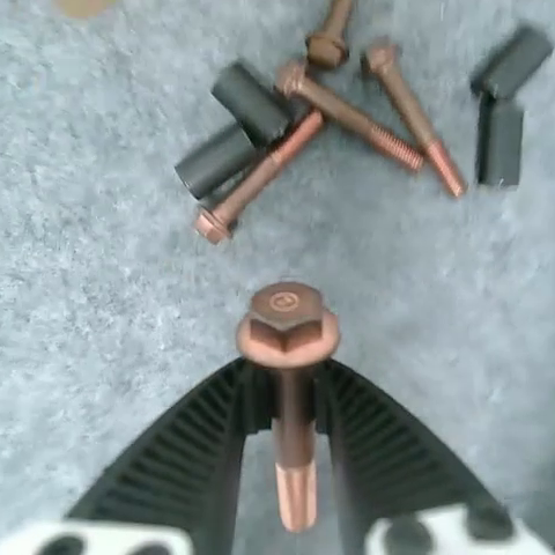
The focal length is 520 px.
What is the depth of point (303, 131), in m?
0.232
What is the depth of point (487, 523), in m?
0.076
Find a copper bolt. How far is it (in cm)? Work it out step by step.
Location: (291, 81)
Endpoints: (281, 69), (414, 172)
Size in pixels = √((414 − 281)² + (172 − 69)²) = 168 px
Real size ≈ 7.4 cm
Depth = focal length × real size / size in pixels = 520 × 7.4 / 168 = 22.9 cm
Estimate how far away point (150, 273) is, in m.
0.241
